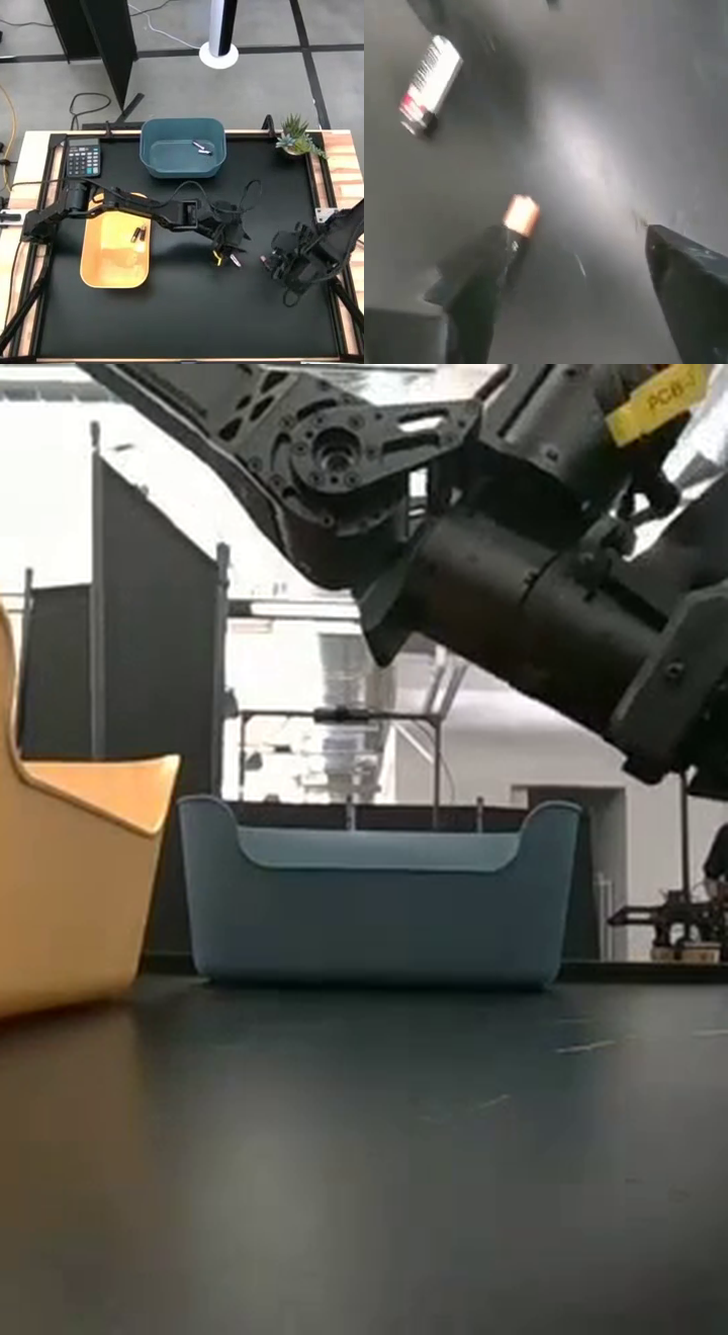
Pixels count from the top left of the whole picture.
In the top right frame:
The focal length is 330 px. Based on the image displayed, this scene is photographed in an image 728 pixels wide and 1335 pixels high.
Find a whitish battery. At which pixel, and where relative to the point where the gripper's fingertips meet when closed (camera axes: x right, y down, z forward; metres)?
(428, 84), offset (-0.072, -0.070, 0.063)

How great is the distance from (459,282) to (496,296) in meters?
0.03

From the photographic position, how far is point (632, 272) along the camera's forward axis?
6.53 inches

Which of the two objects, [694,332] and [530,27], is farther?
[530,27]

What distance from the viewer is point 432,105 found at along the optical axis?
0.561 feet

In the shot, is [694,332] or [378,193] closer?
[694,332]

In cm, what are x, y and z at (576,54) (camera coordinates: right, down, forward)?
(1.8, -7.3, 18.7)

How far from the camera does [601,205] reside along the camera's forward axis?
172 millimetres

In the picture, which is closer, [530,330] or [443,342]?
[443,342]

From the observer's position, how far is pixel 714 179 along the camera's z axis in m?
0.17

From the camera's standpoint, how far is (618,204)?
0.17m

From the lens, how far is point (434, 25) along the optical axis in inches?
7.50

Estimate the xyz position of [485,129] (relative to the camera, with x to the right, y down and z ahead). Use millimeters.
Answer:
(-33, -28, 180)

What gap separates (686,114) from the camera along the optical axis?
18.0 centimetres

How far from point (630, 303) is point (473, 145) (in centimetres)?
11.6

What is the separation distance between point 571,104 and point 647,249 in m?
0.10

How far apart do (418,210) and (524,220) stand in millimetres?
58

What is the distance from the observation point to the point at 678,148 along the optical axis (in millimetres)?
177
